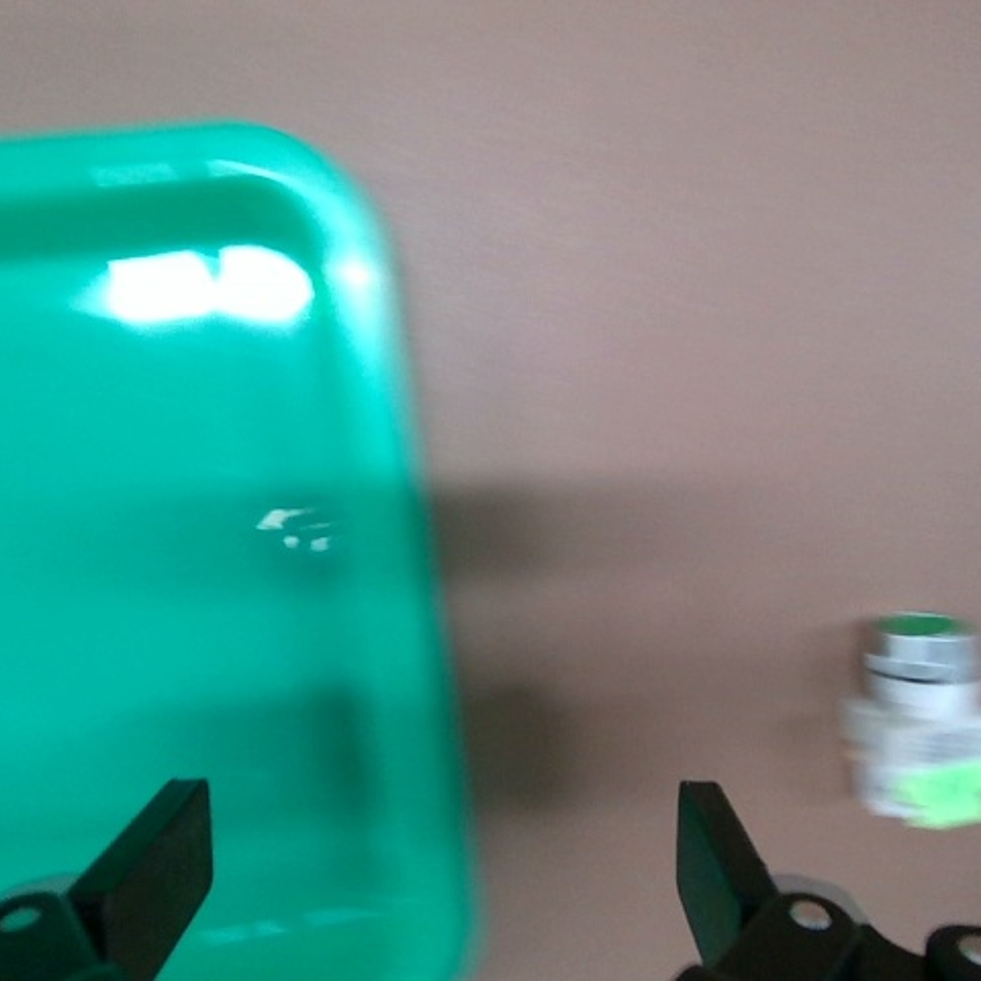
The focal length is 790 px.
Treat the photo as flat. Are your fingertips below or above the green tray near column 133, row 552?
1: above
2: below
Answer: 2
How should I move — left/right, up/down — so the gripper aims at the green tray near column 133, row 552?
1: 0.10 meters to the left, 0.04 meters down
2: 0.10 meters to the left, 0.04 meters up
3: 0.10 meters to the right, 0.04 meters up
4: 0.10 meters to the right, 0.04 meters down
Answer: 2
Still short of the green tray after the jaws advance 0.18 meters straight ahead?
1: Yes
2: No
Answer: 2
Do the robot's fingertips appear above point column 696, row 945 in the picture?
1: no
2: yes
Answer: 2
